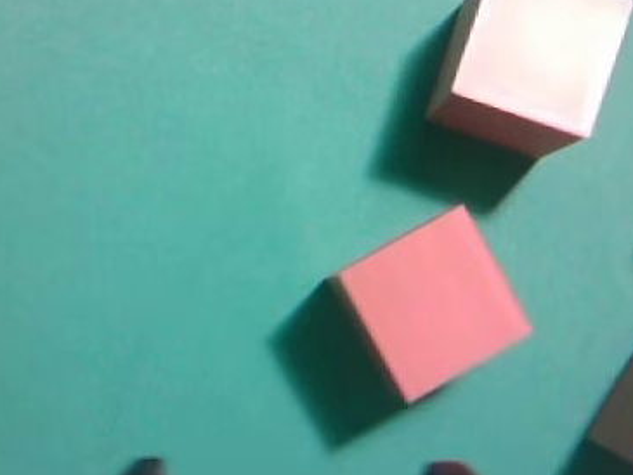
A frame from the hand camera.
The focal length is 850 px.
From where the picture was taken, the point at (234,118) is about 20.3cm away.
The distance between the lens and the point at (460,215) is 17.6cm.
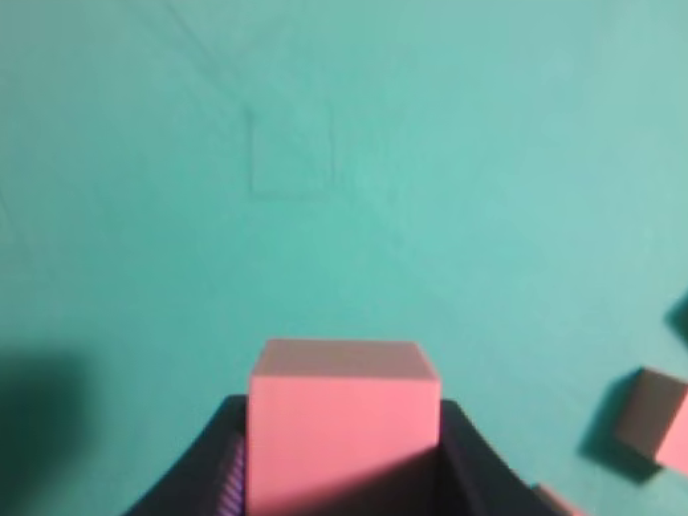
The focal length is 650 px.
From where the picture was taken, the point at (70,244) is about 22.5cm away.
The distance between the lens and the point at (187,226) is 23.1cm.
